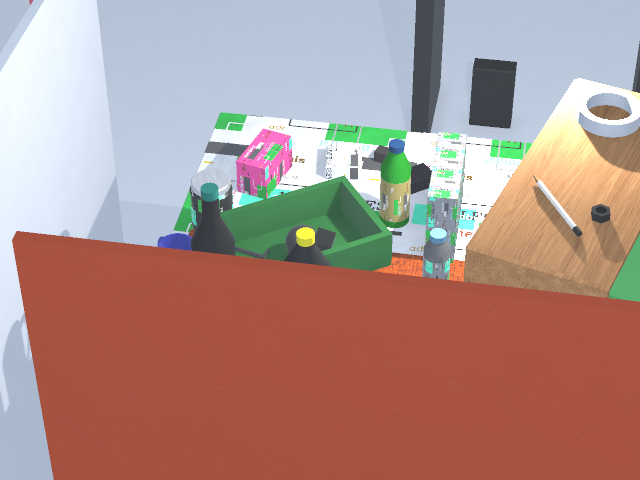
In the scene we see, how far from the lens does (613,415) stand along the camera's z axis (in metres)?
2.078

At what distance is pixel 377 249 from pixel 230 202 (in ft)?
0.985

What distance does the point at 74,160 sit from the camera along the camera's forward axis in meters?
3.110

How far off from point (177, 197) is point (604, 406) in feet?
7.607

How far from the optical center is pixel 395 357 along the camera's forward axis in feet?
6.830

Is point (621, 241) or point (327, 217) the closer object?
point (621, 241)

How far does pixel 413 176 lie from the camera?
302.4cm

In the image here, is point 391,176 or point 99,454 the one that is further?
point 391,176

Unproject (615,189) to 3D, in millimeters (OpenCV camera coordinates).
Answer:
(443, -76, 2275)

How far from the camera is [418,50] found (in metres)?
4.180

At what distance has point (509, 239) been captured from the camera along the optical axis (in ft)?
7.172

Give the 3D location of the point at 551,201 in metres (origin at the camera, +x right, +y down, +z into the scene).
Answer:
(0.342, -0.057, 2.244)

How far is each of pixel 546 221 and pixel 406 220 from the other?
747 millimetres

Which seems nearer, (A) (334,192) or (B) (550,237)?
(B) (550,237)

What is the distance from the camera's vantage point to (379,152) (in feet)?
10.144

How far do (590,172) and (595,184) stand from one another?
30 millimetres

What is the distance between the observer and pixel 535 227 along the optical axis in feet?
7.240
